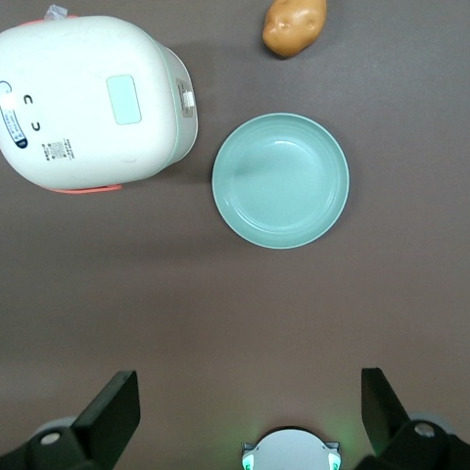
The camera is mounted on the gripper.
Prompt: Up or down relative to the camera picture to get the arm pointing at the rice cooker @ (83, 103)?
Response: up

Prompt: State whether the potato @ (293, 25) appears left or right of the gripper.
Response: right

Prompt: my fingertips and the pale green plate @ (281, 180), less than 34 centimetres apart?
Response: no

Prompt: am i left of the rice cooker @ (83, 103)
Response: no

Prompt: Teleop check: in the wrist view, should I jog up or down to line up with the potato @ (293, 25), and how far (centimeters)?
Response: 26.8 centimetres up

